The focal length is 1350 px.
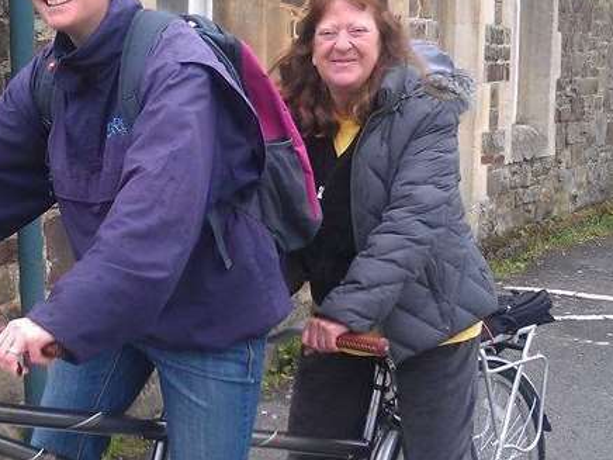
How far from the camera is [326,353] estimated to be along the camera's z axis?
3696mm

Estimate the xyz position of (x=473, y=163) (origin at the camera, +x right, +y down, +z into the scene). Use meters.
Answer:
(1.30, -0.52, 10.68)

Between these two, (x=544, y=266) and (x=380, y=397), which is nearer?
(x=380, y=397)

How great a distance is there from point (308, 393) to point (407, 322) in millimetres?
472

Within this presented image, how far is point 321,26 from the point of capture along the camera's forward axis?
11.4 ft

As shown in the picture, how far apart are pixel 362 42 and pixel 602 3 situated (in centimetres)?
1087

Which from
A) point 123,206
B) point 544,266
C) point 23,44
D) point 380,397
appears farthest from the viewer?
point 544,266

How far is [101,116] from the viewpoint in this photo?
2.84 metres

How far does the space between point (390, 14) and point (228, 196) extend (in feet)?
2.88

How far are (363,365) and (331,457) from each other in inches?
10.5

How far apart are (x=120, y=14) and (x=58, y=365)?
0.86 metres

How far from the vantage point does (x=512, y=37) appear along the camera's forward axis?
1172 cm

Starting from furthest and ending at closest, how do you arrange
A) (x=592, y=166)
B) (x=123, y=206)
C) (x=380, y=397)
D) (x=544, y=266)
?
(x=592, y=166), (x=544, y=266), (x=380, y=397), (x=123, y=206)

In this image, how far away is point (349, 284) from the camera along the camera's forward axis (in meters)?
3.22

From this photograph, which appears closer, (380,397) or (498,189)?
(380,397)

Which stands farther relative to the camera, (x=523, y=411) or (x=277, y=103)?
(x=523, y=411)

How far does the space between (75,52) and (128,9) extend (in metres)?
0.15

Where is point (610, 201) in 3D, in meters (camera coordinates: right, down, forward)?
(3.19, -0.29, 14.39)

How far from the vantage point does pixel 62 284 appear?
2485mm

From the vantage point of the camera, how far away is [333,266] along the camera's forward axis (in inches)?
141

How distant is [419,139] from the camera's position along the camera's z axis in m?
3.37

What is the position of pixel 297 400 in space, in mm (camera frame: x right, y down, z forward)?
(-25, 473, 3747)

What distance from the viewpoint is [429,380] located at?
3492 millimetres
